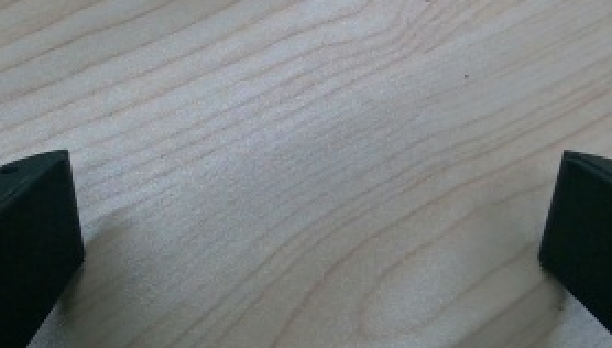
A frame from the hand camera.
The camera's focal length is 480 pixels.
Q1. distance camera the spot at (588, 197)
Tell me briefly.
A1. Close to 93 millimeters.

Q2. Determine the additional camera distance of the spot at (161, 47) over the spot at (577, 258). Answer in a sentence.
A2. That's about 53 millimeters.

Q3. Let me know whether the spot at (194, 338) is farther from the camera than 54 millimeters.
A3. Yes

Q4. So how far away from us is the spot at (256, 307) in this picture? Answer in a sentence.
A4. The camera is 128 millimeters from the spot at (256, 307).

